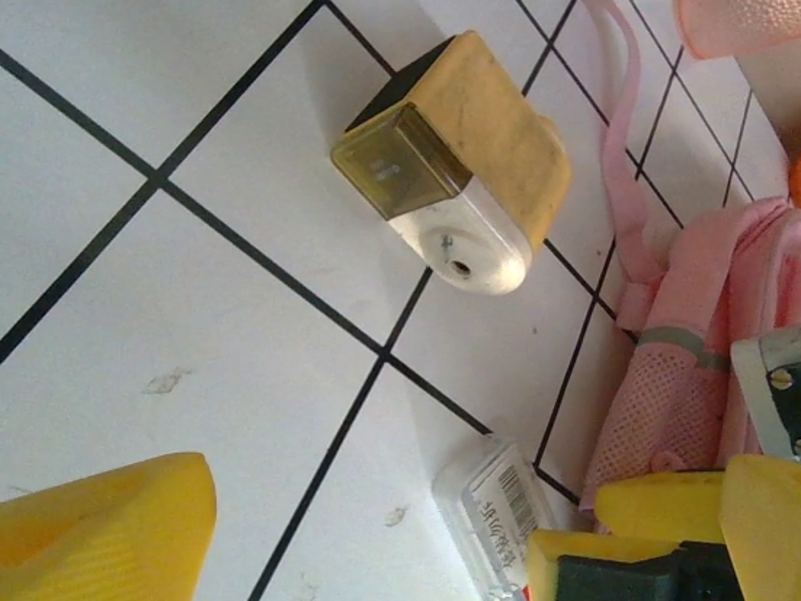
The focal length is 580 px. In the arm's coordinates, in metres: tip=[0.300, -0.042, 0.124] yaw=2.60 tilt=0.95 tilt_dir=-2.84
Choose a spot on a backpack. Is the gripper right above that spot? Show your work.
Backpack: at (721, 285)
Spot straight below the gripper: (211, 434)
Error right in the image ≈ 0.217 m
Error up in the image ≈ 0.063 m
Image right, in the arm's axes = (cos(yaw), sin(yaw)) = (cos(2.60), sin(2.60)) = (-0.857, 0.516)
Image up, in the arm's axes = (-sin(yaw), cos(yaw)) = (-0.516, -0.857)
Move = error right · image right + error up · image up = 0.217 · (-0.857, 0.516) + 0.063 · (-0.516, -0.857) = (-0.218, 0.058) m
Target = tip + move = (0.300, -0.042) + (-0.218, 0.058) = (0.082, 0.016) m
Length of the move = √((-0.218)² + 0.058²) = 0.226 m
Lined up (within 0.02 m)? 0.226 ≥ 0.02, so no
